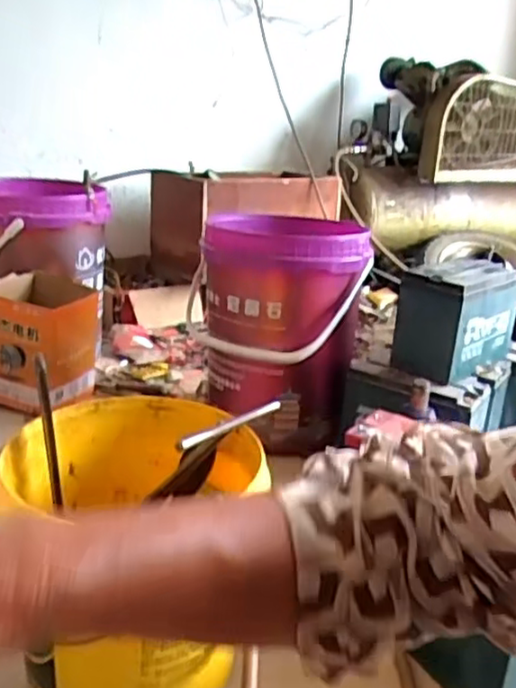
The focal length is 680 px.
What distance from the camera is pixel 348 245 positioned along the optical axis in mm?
1099

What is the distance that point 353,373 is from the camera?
1.200m

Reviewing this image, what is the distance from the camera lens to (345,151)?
2033mm

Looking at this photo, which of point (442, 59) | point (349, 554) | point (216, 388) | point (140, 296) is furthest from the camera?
point (442, 59)

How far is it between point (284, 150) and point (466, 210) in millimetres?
604

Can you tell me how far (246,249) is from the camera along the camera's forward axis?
1.088m

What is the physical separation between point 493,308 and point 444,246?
3.132ft

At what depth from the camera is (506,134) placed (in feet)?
6.634

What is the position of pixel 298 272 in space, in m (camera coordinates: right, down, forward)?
(0.065, -0.116, 1.095)

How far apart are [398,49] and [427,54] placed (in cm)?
21.9

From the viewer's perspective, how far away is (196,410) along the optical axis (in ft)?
2.643

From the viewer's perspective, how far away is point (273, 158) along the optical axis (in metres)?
2.062

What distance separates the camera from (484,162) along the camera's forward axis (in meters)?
2.022

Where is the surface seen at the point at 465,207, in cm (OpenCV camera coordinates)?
(65.2, -43.1, 211.8)

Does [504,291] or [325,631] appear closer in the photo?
[325,631]

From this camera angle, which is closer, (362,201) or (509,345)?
(509,345)

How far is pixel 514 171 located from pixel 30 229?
59.39 inches

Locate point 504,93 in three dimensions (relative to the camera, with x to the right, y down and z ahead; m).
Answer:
(0.744, -0.755, 2.019)

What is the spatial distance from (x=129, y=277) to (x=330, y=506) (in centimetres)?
172.6

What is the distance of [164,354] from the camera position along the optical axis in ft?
5.200

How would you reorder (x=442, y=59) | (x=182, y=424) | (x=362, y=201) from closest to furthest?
(x=182, y=424) → (x=362, y=201) → (x=442, y=59)

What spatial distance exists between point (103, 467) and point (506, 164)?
1.715 m
